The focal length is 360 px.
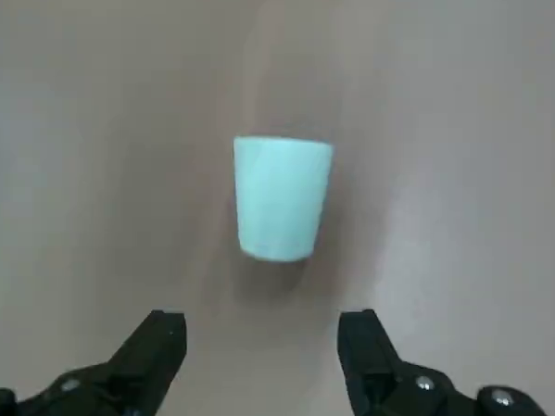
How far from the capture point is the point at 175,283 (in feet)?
1.05

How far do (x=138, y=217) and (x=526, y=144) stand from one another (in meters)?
0.33

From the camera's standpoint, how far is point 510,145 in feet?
0.90

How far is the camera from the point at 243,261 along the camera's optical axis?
0.31 m

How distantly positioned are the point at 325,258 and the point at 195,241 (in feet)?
0.38

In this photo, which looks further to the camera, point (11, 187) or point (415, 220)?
point (11, 187)

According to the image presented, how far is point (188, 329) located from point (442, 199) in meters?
0.24

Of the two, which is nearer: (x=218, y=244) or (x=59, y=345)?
(x=218, y=244)

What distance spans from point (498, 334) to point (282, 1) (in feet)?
1.08

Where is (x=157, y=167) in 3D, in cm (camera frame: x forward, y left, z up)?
(32.8, 10.9, 3.7)

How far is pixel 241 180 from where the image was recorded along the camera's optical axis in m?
0.26

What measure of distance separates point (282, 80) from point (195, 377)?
0.27m

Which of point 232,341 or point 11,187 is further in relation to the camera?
point 11,187

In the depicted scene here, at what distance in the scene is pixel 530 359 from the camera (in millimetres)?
266

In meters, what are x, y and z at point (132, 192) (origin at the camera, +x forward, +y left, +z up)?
(0.331, 0.132, 0.014)

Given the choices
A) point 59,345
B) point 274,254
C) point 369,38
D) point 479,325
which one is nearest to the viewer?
point 274,254

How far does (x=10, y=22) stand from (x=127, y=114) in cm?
16.4

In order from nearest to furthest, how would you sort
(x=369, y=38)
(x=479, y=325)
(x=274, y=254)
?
(x=274, y=254) < (x=479, y=325) < (x=369, y=38)

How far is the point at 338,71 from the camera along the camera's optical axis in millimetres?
302

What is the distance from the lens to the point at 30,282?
34.5 cm

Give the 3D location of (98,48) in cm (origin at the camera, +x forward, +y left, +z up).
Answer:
(34.5, 17.1, 15.3)

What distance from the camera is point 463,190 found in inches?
11.03

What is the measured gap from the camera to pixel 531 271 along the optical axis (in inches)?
10.58
